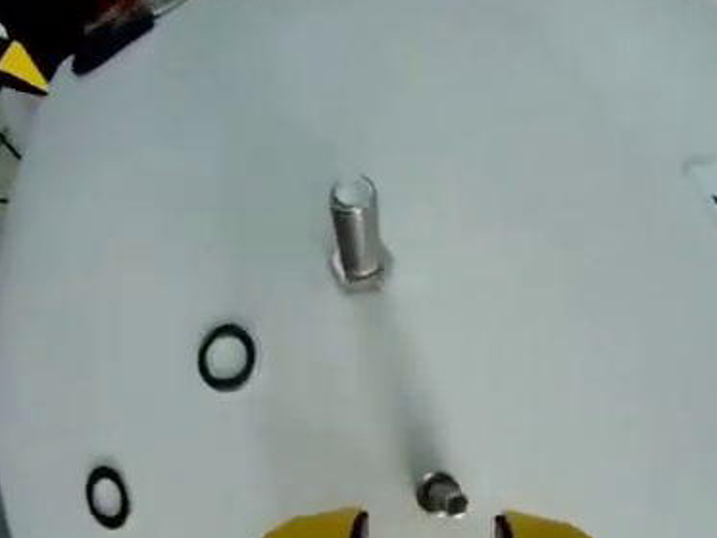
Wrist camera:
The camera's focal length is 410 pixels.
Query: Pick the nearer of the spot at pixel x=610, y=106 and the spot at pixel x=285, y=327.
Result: the spot at pixel x=285, y=327
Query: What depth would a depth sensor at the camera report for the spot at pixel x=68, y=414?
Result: 19.1 centimeters
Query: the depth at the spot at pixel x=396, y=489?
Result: 16.5 centimeters
